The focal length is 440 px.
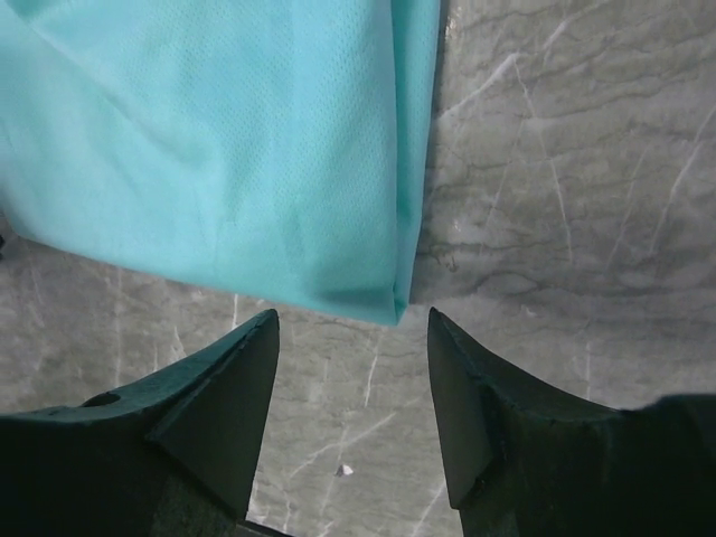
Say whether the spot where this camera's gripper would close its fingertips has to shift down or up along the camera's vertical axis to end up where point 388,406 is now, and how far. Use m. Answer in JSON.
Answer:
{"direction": "down", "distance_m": 0.047}

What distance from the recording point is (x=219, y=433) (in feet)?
0.299

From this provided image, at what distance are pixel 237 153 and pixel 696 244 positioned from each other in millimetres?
148

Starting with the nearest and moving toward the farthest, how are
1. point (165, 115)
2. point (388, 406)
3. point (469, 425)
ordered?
1. point (469, 425)
2. point (165, 115)
3. point (388, 406)

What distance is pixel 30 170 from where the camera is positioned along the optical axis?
0.215 metres

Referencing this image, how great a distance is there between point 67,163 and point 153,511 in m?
0.190

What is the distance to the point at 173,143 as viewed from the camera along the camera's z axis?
160 millimetres

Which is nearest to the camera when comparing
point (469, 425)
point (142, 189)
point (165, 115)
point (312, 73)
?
point (469, 425)

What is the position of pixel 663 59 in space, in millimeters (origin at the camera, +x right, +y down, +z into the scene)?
(81, -56, 118)

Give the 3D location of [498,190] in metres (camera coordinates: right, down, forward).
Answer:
(0.044, -0.026, 0.148)

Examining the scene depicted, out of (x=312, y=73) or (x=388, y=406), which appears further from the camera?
(x=388, y=406)

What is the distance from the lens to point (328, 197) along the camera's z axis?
0.143m

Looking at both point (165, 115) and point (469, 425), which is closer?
point (469, 425)

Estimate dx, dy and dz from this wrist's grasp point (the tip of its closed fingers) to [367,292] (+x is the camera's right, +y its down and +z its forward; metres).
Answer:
(0.005, -0.009, 0.010)

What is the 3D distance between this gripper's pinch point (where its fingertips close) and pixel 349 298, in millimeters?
14

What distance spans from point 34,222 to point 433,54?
0.731ft

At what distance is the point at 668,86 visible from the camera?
0.394ft

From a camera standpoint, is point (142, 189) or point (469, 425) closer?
point (469, 425)

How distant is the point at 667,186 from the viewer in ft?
0.423

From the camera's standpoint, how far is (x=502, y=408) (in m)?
0.069

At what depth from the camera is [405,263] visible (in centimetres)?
16.0

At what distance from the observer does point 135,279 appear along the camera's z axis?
9.49 inches

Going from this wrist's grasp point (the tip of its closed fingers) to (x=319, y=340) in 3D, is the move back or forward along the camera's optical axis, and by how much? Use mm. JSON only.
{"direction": "forward", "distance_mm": 56}

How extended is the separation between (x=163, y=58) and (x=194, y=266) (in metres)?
0.079

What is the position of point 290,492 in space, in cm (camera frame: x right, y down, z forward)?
(-4.6, 13.6, 26.2)

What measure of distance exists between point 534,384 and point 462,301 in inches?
3.33

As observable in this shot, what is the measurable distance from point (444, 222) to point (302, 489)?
0.614 feet
